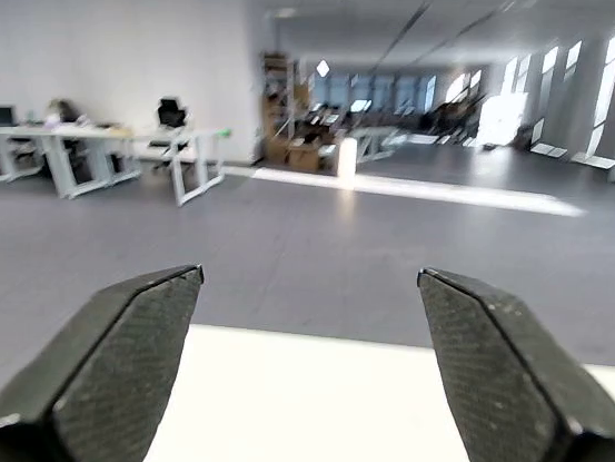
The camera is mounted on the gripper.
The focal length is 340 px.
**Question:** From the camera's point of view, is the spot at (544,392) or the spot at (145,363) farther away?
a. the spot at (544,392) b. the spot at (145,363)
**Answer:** b

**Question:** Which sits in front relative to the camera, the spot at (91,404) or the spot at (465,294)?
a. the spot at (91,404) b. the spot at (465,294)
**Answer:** a

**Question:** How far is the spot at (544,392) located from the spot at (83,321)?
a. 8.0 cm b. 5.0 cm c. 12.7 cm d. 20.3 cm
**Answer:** a

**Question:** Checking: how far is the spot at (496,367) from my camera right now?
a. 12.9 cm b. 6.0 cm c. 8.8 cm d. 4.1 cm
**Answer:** b

